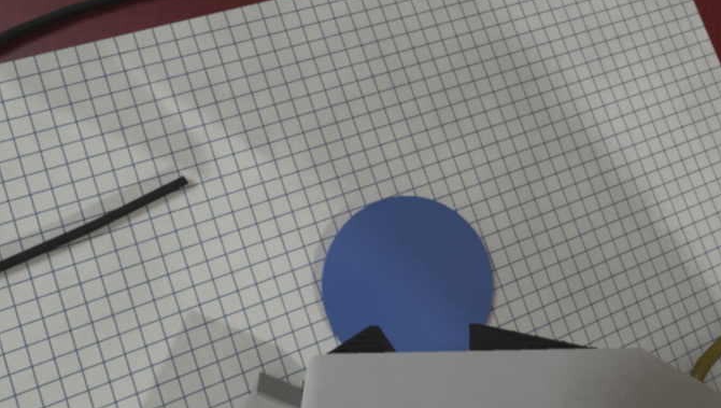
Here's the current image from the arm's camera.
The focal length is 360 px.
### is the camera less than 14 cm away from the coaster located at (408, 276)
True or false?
False.

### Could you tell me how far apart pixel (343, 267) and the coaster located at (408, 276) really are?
3.8 cm.

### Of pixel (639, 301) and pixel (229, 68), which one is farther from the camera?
Pixel (639, 301).

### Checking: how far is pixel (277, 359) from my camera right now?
19.9 cm.

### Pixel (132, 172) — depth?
19.0 cm.

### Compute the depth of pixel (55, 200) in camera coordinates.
18.1 cm.

